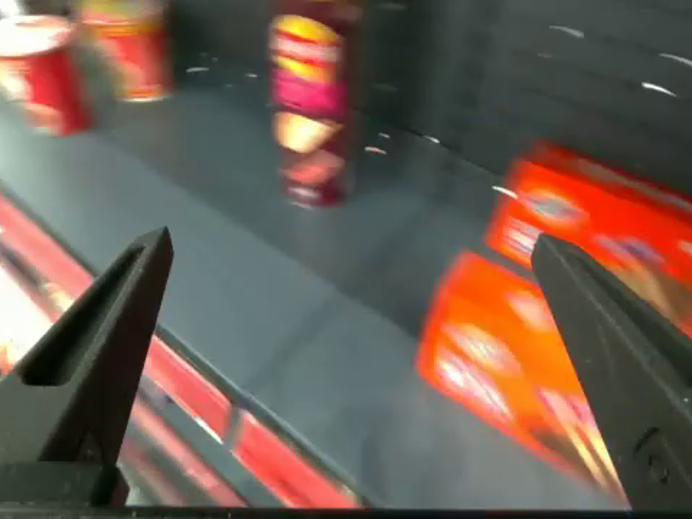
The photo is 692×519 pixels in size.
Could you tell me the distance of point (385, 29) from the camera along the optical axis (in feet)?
1.400

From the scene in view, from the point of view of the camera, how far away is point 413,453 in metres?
0.322

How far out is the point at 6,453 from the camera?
6.4 centimetres

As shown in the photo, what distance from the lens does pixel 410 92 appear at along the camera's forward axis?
1.478ft

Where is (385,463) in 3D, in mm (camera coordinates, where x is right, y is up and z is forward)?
(26, -135, 316)

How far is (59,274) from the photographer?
434 mm

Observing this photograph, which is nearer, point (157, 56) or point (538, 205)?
point (538, 205)

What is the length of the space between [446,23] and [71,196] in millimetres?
394

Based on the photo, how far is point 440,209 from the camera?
18.86 inches

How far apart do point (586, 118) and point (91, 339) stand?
389 millimetres

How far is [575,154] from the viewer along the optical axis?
39.0 cm

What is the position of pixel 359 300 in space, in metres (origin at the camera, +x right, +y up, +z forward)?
(0.011, -0.034, 0.403)

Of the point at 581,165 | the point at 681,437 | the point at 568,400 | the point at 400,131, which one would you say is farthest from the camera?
the point at 400,131

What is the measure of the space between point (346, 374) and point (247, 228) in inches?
7.00

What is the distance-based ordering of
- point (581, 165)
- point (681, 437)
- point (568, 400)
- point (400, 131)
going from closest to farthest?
point (681, 437) → point (568, 400) → point (581, 165) → point (400, 131)

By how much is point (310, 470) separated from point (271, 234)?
21.7 cm

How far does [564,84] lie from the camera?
367mm

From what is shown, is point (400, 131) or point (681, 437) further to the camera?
point (400, 131)

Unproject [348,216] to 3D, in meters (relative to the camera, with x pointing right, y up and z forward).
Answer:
(0.002, 0.042, 0.469)

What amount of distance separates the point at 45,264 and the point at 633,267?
51.7 cm

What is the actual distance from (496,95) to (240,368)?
0.305 meters

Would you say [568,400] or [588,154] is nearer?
[568,400]

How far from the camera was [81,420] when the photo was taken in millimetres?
75
